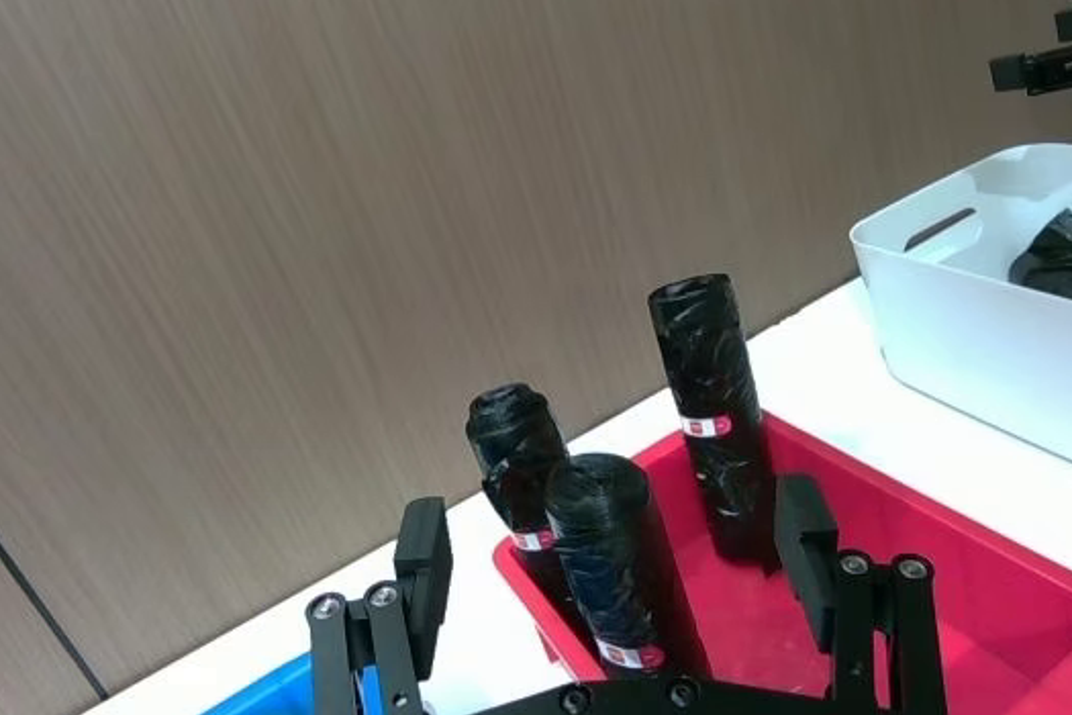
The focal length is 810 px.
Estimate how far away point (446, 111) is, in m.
0.55
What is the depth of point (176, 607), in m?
0.53
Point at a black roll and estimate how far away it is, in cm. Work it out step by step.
Pixel: (695, 311)
Edge pixels: (684, 433), (760, 416)
Size in the image = sqrt((760 - 684)**2 + (433 - 416)**2) = 78 px
Real size ~ 4.3 cm
Depth = focal length * real size / size in the image = 810 * 4.3 / 78 = 44.7 cm
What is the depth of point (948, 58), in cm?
74.6
